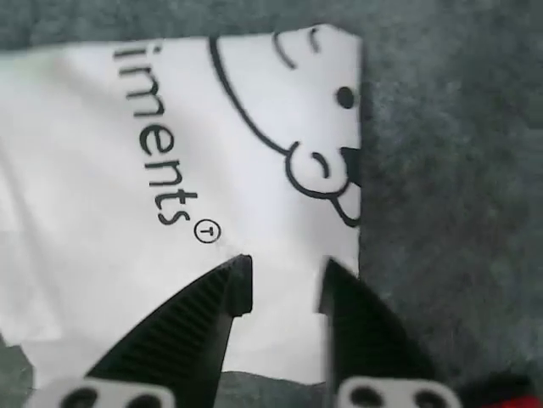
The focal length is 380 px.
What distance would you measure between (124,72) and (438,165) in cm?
14.6

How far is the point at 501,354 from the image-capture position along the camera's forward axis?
216 mm

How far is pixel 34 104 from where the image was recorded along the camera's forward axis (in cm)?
16.0

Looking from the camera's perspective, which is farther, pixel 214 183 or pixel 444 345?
pixel 444 345

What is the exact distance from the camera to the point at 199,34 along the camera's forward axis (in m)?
0.156

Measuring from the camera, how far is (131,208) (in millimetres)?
175

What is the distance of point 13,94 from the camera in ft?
0.518

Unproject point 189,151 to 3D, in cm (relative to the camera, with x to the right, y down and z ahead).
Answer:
(-3.8, -2.2, 16.2)

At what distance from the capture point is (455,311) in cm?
20.6

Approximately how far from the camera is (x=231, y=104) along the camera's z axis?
157 mm

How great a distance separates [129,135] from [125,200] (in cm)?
2.9

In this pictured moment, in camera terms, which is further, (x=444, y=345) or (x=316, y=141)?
(x=444, y=345)

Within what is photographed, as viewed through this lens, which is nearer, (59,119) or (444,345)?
(59,119)

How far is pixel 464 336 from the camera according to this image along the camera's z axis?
0.692 feet

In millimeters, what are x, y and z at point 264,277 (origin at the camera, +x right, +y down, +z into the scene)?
(-7, 35, 184)

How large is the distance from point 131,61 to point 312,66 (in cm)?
7.5

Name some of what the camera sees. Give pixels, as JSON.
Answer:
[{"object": "white shirt", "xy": [170, 169]}]

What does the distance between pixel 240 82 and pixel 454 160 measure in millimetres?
106
